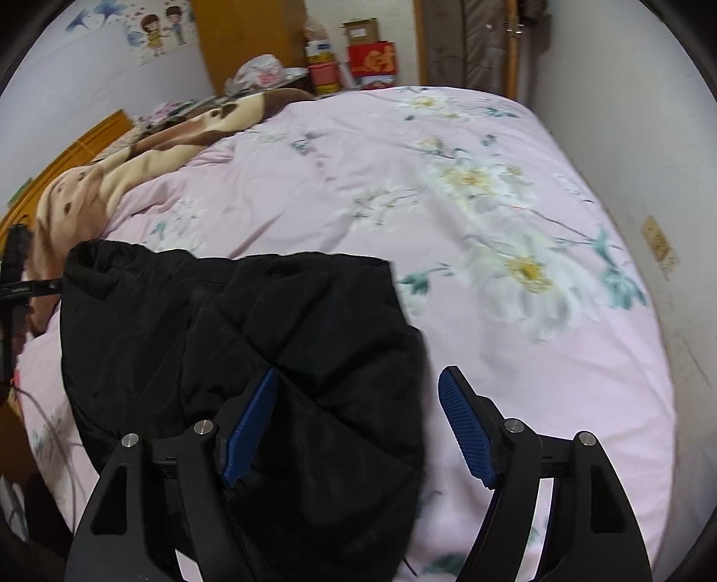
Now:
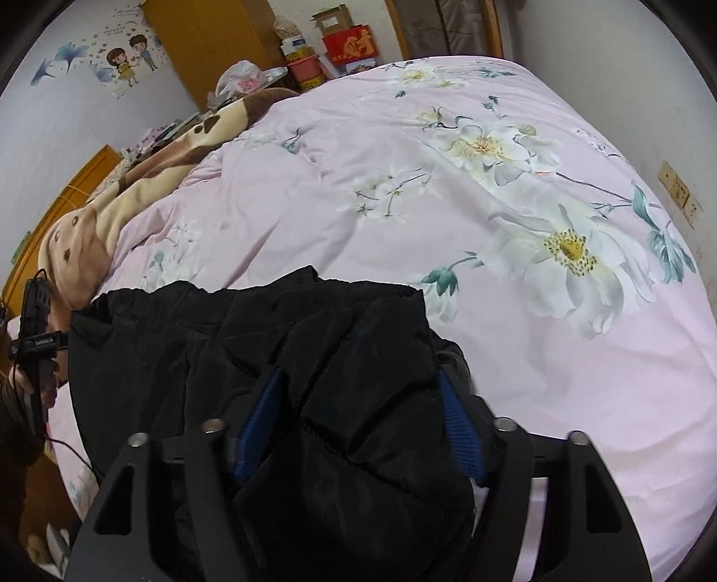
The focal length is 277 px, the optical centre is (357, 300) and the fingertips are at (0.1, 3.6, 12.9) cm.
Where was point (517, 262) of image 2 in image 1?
[481, 276]
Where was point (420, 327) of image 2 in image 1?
[388, 294]
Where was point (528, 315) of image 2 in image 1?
[483, 318]
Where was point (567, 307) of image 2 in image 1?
[518, 316]
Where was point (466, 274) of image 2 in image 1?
[437, 280]
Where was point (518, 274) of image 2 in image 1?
[480, 285]
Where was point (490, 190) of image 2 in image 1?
[469, 215]
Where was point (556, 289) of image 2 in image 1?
[511, 301]
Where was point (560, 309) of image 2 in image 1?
[511, 316]
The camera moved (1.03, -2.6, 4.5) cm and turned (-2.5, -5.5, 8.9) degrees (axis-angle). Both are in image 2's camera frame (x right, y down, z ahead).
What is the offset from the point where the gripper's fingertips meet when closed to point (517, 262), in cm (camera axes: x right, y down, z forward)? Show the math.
Match in image 1: (481, 276)
Lens distortion: large, but it has little effect on this depth
Without the rotation = (481, 276) rotated by (2.5, 5.5, -8.9) degrees = (509, 240)
Disparity in y = 240 - 262 = -22 px
Pixels from centre = 240 - 300 = -60 px
Depth = (focal length * move down - pixels from centre * move ahead) / disparity = (277 * (-2.6) - (-60) * 4.5) / (-22) = (-720.2 - (-270)) / (-22) = -450.2 / (-22) = 20.5 cm
Right of the camera ≈ 13.7 cm
Down from the camera ≈ -3.3 cm
Offset = (right, down, depth) - fingertips = (13.7, -3.3, 20.5) - (0.1, 3.6, 12.9) = (13.6, -6.9, 7.6) cm
Between the fingers? no
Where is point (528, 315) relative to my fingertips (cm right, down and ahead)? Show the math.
Match in image 1: (483, 318)
Lens distortion: too large to triangulate
Depth by eye ≈ 19.4 cm
Right of the camera ≈ 14.0 cm
Down from the camera ≈ 1.2 cm
Offset = (right, down, depth) - fingertips = (14.0, 1.2, 19.4) - (0.1, 3.6, 12.9) = (13.9, -2.4, 6.5) cm
Between the fingers? no
